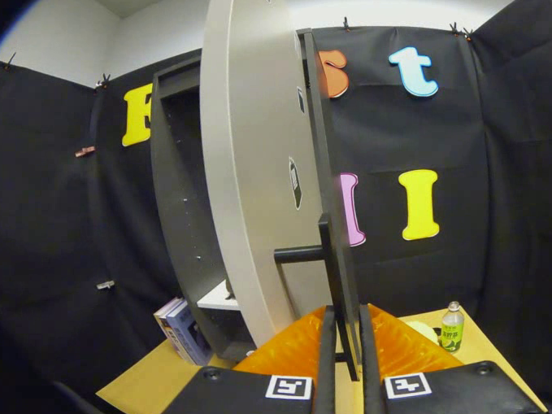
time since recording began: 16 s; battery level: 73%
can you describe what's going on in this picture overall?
a gripper with orange fingers is reaching towards a tall grey cabinet with a dark handle, which sits on a wooden-topped table. there are some books on the left and a small bottle on the right. black fabric hangs behind it all, with colourful letters stuck on it.
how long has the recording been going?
16 s
Is the distance from the camera to the point at (x=426, y=229) smaller than the distance from the camera to the small green-labelled bottle at pixel (x=452, y=328)?
No
Please report the distance between the lens and the dark cabinet at pixel (x=177, y=200). (in inches) Reply in plain English.
Roughly 23.6 inches from the viewpoint.
Please determine how far apart the light shelf at pixel (x=218, y=298) and the dark cabinet at pixel (x=177, y=200) are. (in inches) Reply in plain English.
Roughly 10.7 inches in a straight line.
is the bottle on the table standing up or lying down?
standing upright
Find the distance between the point at (x=448, y=50) and the camera. (in inches) Reply in plain English.
I'd estimate 33.5 inches.
